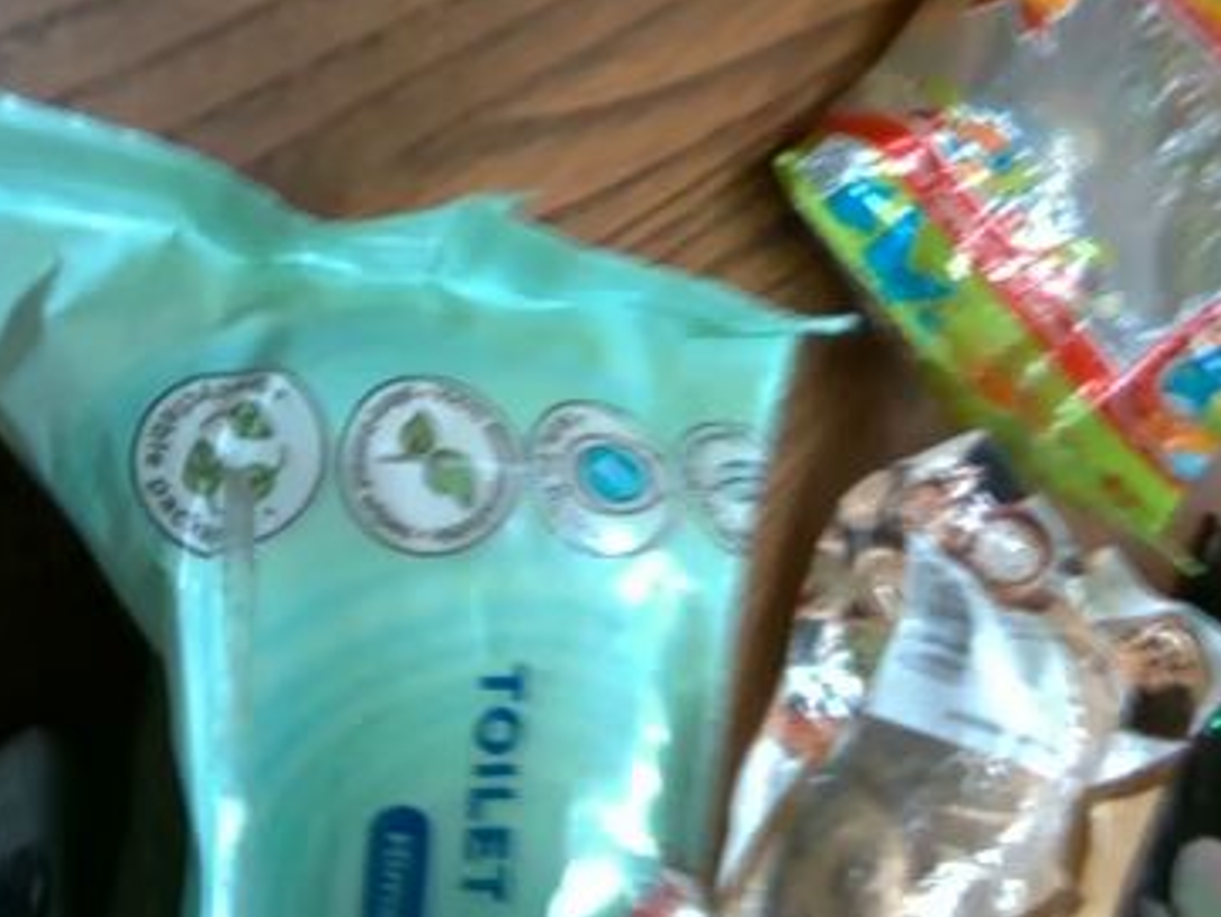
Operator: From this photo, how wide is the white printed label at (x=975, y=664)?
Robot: 3.0 cm
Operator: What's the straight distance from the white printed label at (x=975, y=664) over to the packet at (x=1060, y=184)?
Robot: 9.9 cm
